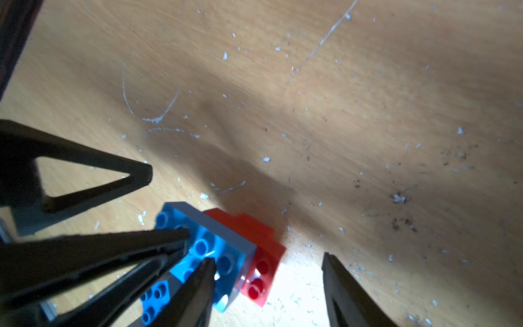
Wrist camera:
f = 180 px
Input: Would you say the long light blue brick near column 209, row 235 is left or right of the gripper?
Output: left
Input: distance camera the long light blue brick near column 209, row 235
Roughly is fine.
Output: about 10 centimetres
